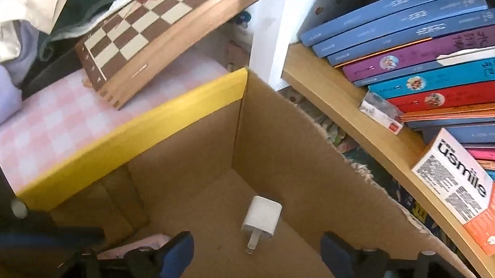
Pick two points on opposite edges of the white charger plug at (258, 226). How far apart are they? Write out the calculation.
True size ≈ 2.6 cm
Endpoints: (243, 221), (274, 231)
Size in pixels = √((274 − 243)² + (231 − 221)²) = 33 px
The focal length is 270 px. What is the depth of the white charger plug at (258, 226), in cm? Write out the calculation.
Distance from the camera = focal length × true size ÷ size in pixels = 270 × 2.6 ÷ 33 = 21.3 cm
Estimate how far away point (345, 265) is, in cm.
10.6
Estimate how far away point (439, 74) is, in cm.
22.1
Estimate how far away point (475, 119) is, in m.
0.207
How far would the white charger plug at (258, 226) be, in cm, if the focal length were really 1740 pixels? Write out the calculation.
Distance from the camera = focal length × true size ÷ size in pixels = 1740 × 2.6 ÷ 33 = 137.1 cm
